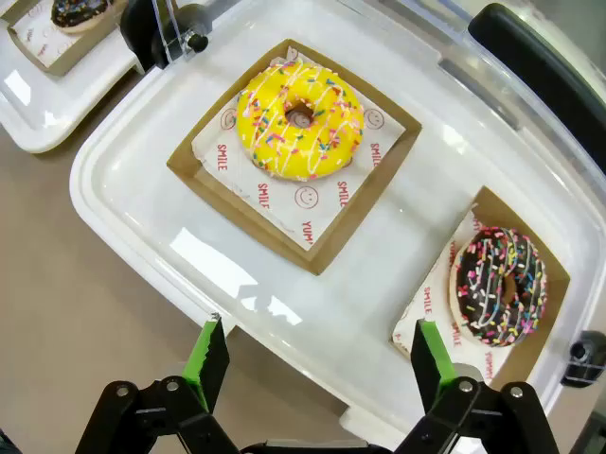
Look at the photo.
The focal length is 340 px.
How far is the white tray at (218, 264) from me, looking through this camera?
24 centimeters

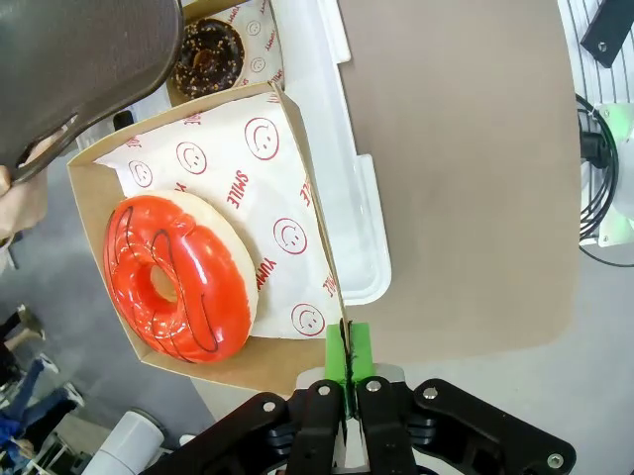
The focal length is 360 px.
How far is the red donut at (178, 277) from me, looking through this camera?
14 centimeters

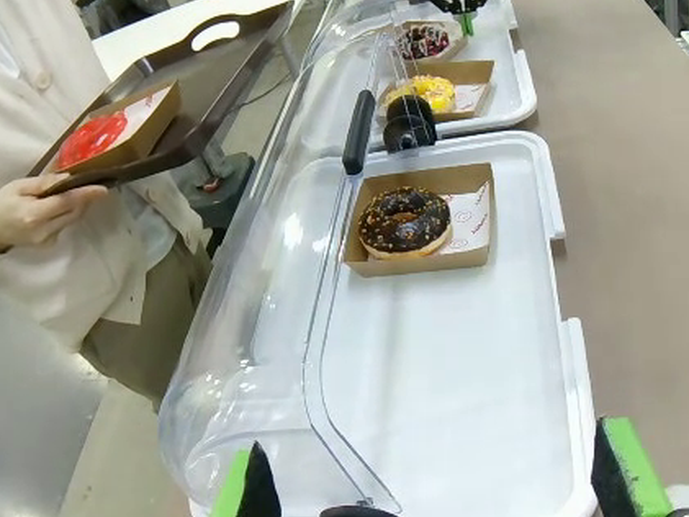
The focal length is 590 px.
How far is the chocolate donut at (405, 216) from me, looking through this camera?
58 centimeters

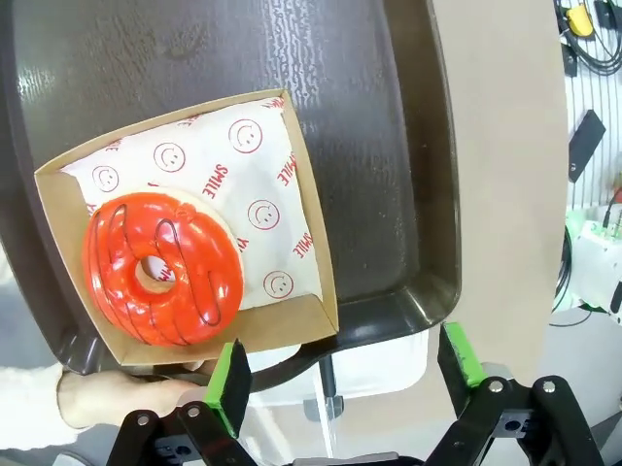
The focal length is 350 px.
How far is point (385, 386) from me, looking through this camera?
49 centimeters

